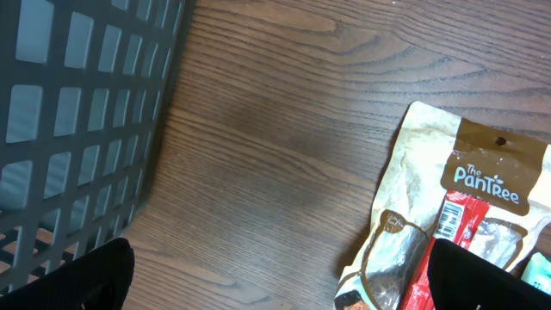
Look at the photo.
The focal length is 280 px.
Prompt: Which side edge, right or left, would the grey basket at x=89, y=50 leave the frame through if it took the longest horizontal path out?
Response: Right.

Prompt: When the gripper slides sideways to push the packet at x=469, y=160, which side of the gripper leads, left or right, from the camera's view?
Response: Right.

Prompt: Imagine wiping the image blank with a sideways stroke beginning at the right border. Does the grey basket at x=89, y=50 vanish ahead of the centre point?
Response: No.

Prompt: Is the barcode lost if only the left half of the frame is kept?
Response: Yes.

